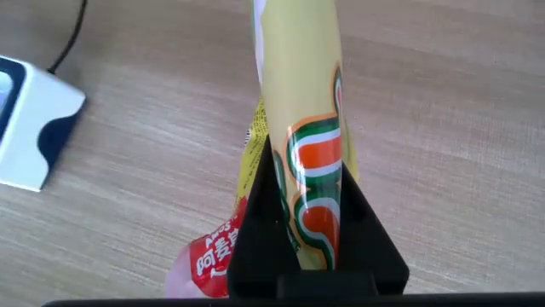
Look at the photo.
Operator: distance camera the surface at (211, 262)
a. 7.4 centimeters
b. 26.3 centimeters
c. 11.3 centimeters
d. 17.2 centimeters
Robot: c
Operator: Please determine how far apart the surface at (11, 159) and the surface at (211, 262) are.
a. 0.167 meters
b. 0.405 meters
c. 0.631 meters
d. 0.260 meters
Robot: d
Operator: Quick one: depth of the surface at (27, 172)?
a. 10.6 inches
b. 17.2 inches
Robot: a
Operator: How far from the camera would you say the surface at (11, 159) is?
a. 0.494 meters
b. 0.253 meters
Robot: b
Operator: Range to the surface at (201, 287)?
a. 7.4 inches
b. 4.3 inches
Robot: b
